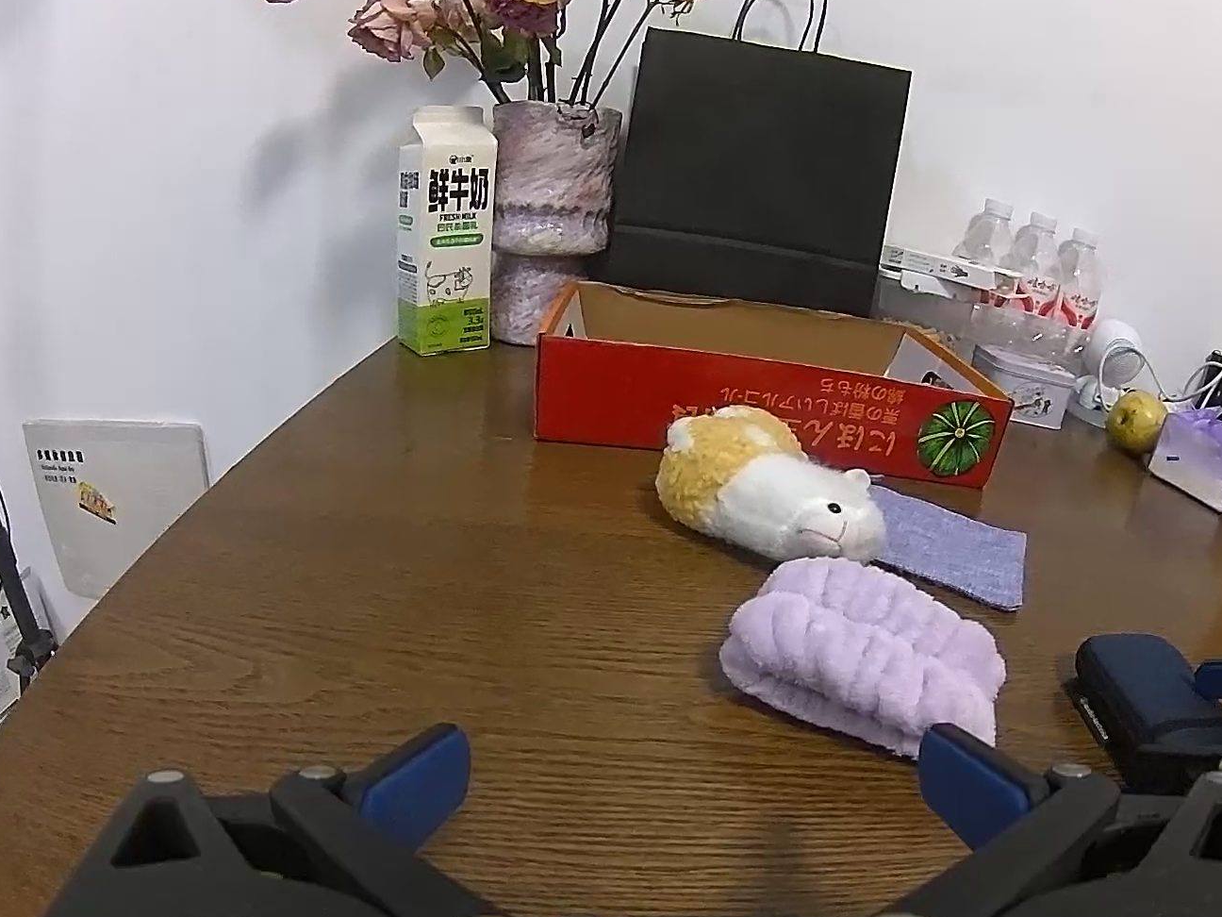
With the gripper opened to 3 cm, will the lilac fleece towel at (837, 644) fit between the fingers? (yes/no)
No.
Tell me how far into the scene the red cardboard box sits, measured from the camera. Tell me briefly.
Approximately 43.7 cm.
Which one is farther, camera-wise: the black paper bag or the lilac fleece towel at (837, 644)? Tell me briefly.
I'd go with the black paper bag.
Find the depth of the purple woven cloth at (942, 546). Tell me briefly.
About 38.5 cm from the camera.
